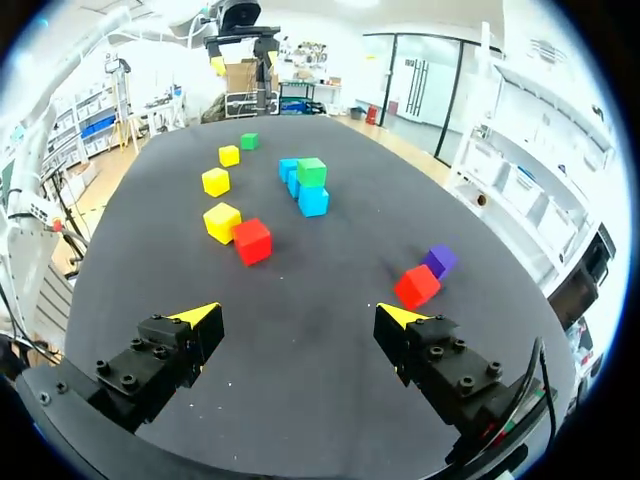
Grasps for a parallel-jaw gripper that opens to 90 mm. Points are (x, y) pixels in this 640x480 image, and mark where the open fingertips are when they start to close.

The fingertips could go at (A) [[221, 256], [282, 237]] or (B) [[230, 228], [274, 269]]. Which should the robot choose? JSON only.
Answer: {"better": "A", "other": "blocked"}

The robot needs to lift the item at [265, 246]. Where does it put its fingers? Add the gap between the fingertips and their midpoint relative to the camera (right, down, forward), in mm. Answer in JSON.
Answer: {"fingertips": [[228, 256], [275, 237]], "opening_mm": 54, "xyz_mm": [-56, 14, 211]}

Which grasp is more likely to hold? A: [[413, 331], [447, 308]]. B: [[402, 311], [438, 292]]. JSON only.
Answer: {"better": "B", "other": "misses"}

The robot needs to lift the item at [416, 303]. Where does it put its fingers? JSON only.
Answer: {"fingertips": [[393, 264], [435, 322]]}

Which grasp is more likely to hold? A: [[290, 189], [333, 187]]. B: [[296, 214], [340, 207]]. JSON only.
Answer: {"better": "A", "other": "misses"}

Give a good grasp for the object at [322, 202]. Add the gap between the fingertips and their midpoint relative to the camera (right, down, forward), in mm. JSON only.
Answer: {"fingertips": [[291, 189], [330, 185]], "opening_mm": 52, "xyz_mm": [5, -59, 265]}

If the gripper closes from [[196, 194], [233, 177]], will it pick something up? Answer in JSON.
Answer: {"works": true}

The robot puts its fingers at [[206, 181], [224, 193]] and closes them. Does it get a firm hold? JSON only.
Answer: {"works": true}

